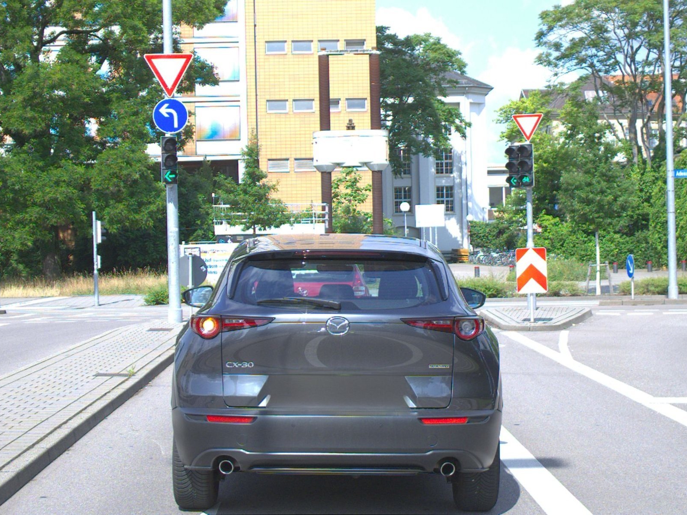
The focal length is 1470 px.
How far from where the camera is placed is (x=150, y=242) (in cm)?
7027

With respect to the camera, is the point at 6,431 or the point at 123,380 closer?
the point at 6,431

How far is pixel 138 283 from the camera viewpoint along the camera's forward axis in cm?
6147

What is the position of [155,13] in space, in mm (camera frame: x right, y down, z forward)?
(-8234, -10618, 64410)

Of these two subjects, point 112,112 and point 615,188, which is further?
point 112,112

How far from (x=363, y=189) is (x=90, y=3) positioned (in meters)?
20.8

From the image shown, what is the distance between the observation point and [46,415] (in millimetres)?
11527

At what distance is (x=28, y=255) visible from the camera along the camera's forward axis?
244ft

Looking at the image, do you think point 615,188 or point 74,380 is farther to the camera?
point 615,188

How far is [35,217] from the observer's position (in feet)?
206

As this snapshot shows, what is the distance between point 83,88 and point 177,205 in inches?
270

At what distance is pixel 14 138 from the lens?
73.8m

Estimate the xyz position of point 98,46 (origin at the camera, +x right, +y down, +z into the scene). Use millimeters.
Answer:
(-12131, -10408, 72810)

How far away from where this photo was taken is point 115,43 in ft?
242

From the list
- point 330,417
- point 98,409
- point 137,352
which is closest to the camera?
point 330,417

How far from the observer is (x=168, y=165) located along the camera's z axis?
74540 mm

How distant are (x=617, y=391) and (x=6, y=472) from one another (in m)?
7.80

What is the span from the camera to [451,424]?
7.23 m

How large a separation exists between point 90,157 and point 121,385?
51.0 m

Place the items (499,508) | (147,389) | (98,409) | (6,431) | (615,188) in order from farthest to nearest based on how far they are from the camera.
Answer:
(615,188), (147,389), (98,409), (6,431), (499,508)

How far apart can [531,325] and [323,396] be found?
1728cm

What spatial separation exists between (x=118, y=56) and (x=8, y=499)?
214 feet

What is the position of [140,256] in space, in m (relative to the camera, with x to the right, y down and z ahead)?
(-9.73, -0.06, 70.21)
